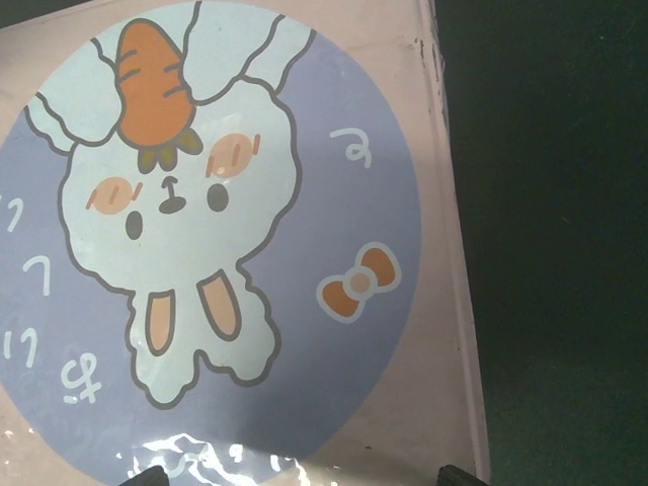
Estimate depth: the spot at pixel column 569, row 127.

181 millimeters

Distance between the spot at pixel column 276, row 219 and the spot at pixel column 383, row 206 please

34 millimeters

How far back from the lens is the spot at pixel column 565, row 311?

173 millimeters

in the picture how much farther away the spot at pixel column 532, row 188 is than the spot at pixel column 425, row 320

53 millimeters

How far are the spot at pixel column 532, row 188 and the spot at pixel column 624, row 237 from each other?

37 millimeters

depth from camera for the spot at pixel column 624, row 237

172 millimeters

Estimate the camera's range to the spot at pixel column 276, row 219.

140 millimeters

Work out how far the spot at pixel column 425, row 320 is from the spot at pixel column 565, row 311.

78 millimeters

